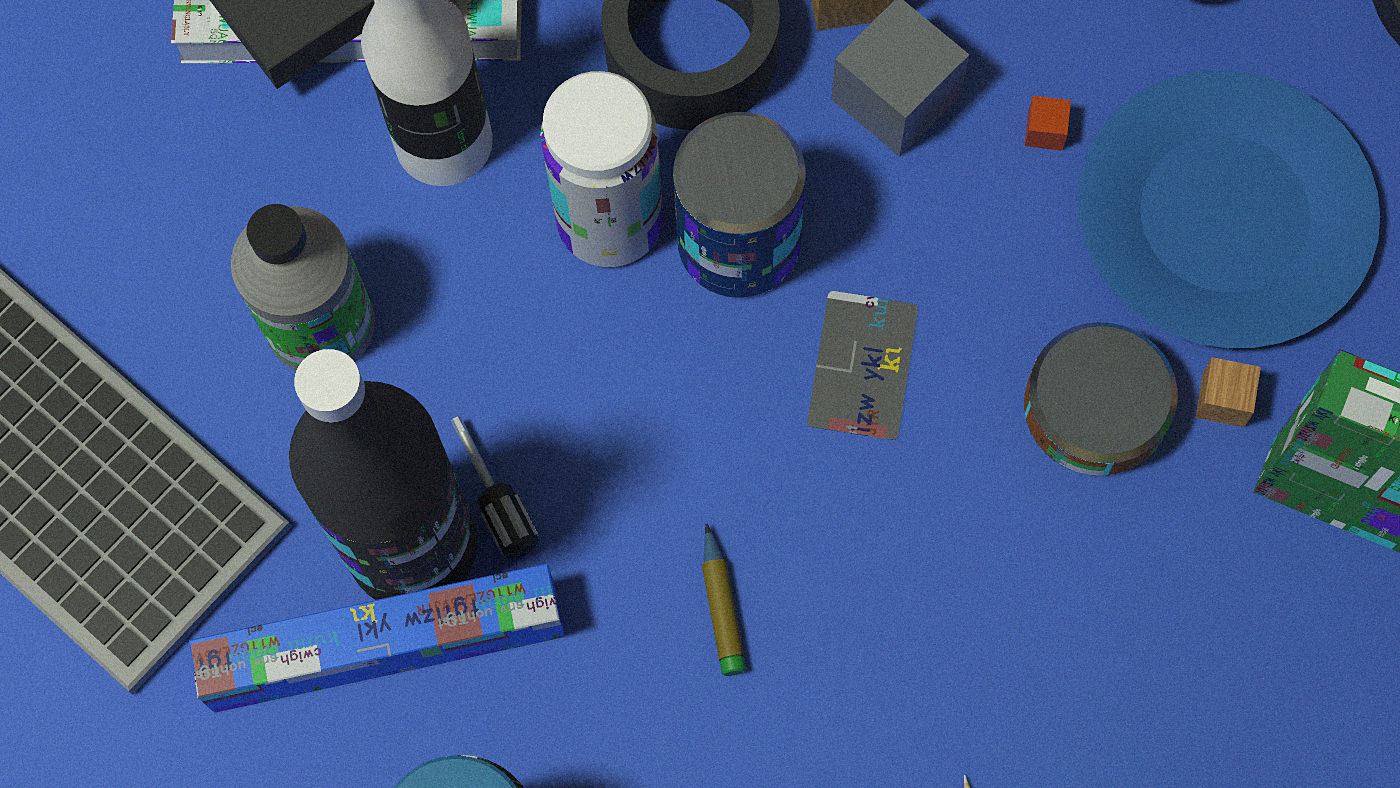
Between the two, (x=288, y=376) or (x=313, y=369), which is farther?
(x=288, y=376)

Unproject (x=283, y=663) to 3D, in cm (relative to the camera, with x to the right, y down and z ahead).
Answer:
(-22.9, 14.8, 131.4)

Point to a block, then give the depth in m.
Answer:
[1047, 123], 1.433 m

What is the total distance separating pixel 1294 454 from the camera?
4.273ft

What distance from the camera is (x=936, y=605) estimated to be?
1366 millimetres

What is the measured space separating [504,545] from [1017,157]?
39.2cm

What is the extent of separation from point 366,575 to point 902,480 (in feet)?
1.035

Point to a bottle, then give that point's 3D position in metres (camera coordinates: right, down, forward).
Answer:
(378, 480), at (-0.158, 0.042, 1.171)

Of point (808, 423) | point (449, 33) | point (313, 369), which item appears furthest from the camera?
point (808, 423)

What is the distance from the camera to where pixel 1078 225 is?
4.716 ft

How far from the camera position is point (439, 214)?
1446 millimetres

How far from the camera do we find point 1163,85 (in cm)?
145.0

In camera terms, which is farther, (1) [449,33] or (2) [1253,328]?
(2) [1253,328]

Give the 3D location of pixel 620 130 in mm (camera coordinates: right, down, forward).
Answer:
(-43, -144, 1302)

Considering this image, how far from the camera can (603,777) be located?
1338 mm

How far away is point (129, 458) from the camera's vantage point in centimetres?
138.3

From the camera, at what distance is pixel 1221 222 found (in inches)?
56.39

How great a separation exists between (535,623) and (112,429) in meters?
0.282

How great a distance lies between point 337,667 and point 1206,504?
0.504 m
